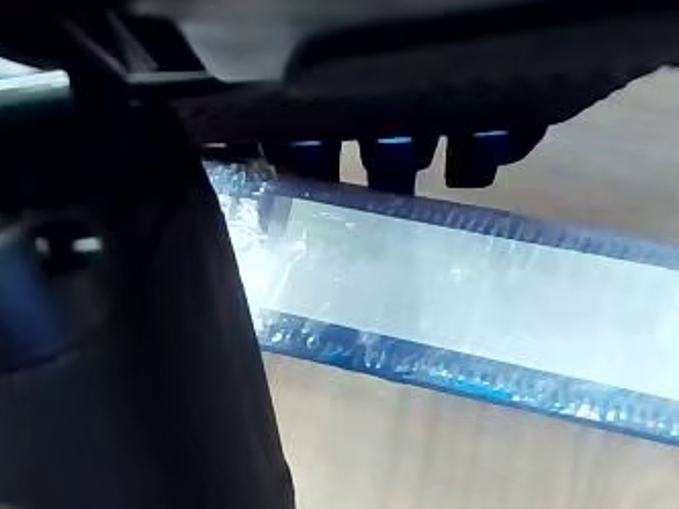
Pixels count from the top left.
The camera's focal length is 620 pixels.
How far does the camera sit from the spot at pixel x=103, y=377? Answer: Measured from the camera, the spot at pixel x=103, y=377 is 2.0 inches away.
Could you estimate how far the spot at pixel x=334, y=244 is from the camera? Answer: The distance between the lens and the spot at pixel x=334, y=244 is 4.1 inches.
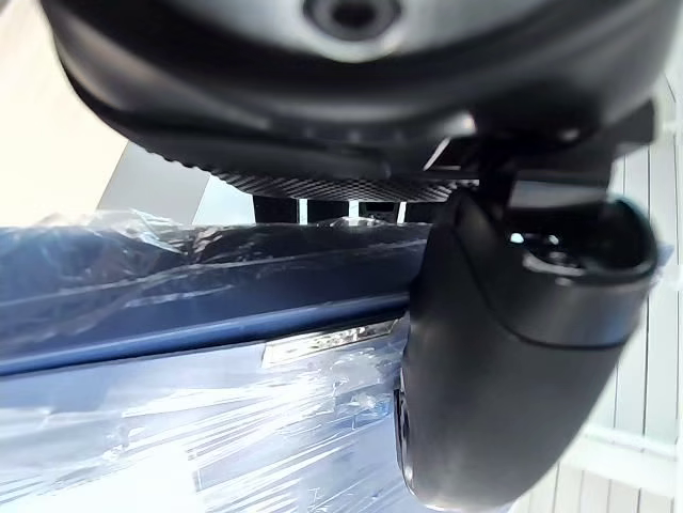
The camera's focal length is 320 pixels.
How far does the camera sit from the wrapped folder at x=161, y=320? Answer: Measured from the camera, the wrapped folder at x=161, y=320 is 2.3 inches away.
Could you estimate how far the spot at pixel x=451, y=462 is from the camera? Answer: The distance between the lens and the spot at pixel x=451, y=462 is 2.5 inches.
